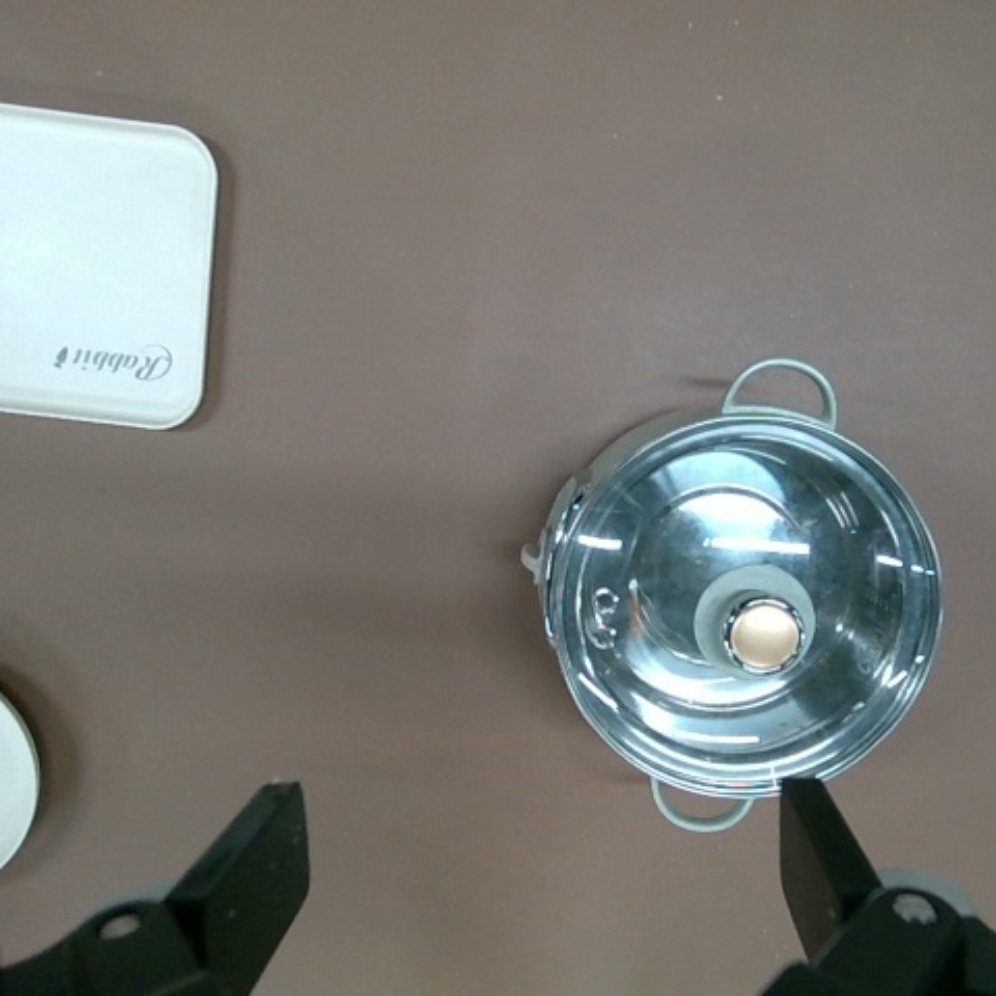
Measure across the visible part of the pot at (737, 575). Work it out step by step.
Actual span ≈ 24.4 cm
Edges: (571, 689), (913, 506)
Span in the image = sqrt((913 - 571)^2 + (689 - 506)^2) = 388 px
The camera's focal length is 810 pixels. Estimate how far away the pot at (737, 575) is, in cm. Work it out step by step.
Distance = focal length * actual span / span in the image = 810 * 24.4 / 388 = 50.9 cm
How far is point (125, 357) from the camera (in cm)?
60.4
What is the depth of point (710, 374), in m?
0.62
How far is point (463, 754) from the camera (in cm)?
64.8
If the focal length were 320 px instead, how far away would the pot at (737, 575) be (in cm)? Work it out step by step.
Distance = focal length * actual span / span in the image = 320 * 24.4 / 388 = 20.1 cm
